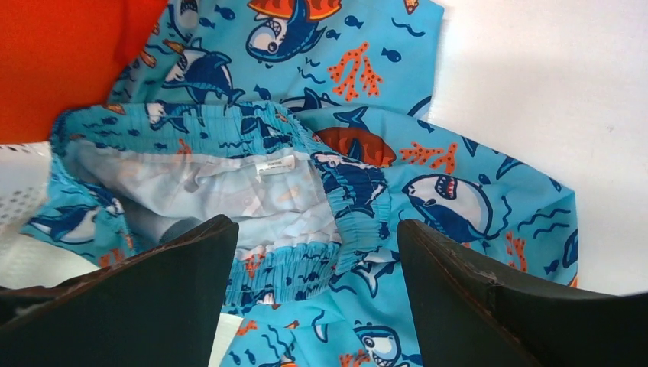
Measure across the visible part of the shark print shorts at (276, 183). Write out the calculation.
Physical size ≈ 40.2 cm
Edges: (50, 183), (559, 183)
Size in pixels = 559 − 50 = 509 px
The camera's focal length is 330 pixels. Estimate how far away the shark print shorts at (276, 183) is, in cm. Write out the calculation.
Depth = focal length × physical size ÷ size in pixels = 330 × 40.2 ÷ 509 = 26.1 cm
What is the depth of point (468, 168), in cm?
23.2
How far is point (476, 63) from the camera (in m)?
0.243
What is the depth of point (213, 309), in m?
0.119
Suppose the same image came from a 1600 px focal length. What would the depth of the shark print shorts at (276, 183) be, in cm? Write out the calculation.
Depth = focal length × physical size ÷ size in pixels = 1600 × 40.2 ÷ 509 = 126.4 cm
